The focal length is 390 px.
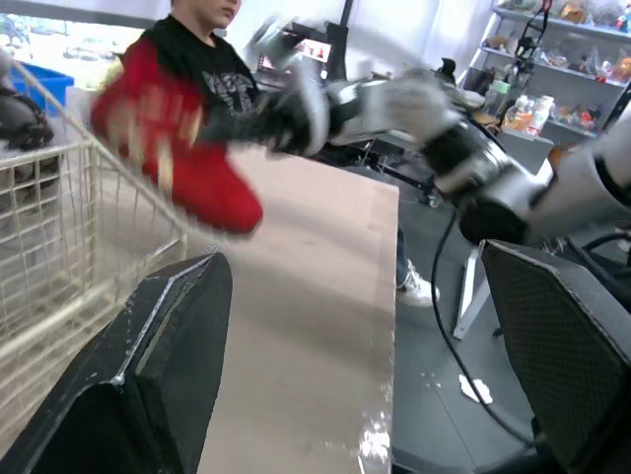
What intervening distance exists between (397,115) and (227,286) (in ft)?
1.045

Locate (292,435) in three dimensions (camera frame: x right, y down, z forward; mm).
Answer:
(-18, 131, 254)

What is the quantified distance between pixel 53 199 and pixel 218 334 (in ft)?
0.736

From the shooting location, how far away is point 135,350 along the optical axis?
0.191 feet

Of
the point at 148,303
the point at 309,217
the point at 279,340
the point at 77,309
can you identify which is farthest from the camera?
the point at 309,217

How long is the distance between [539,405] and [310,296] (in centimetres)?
31.5

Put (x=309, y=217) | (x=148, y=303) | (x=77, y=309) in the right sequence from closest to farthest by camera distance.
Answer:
(x=148, y=303), (x=77, y=309), (x=309, y=217)

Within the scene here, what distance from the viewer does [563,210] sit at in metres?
0.319

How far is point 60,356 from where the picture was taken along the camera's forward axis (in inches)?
9.77

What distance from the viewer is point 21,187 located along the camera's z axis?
22.2 cm

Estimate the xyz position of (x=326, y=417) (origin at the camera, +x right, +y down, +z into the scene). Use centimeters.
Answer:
(0.5, 12.7, 27.3)

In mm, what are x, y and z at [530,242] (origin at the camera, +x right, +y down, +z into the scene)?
(188, 6, 348)

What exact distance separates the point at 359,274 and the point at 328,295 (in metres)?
0.059

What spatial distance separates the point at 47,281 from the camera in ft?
0.970

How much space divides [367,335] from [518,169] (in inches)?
8.12

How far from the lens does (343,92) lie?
359 millimetres

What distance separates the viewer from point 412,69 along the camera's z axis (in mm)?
376

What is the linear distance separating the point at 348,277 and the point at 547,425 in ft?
1.163

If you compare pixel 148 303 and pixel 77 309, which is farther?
pixel 77 309

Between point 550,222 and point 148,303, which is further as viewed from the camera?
point 550,222

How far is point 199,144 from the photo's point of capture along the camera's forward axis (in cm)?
30.7

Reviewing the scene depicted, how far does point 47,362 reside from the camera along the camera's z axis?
0.245 m

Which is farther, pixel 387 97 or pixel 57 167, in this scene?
pixel 387 97
